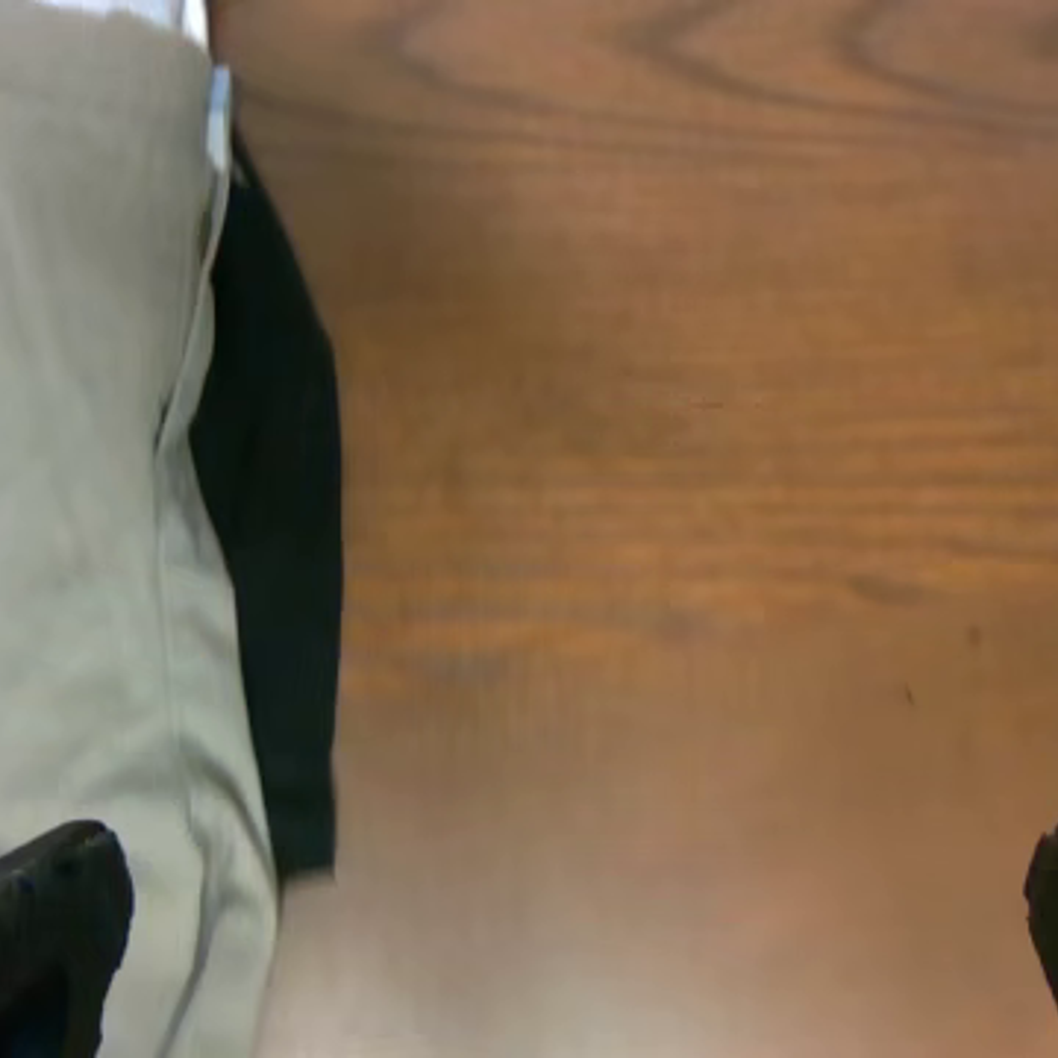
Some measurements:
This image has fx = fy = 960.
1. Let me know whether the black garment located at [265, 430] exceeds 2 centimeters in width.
yep
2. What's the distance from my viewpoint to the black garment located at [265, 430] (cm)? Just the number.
32.2
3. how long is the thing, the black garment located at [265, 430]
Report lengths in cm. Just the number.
23.1
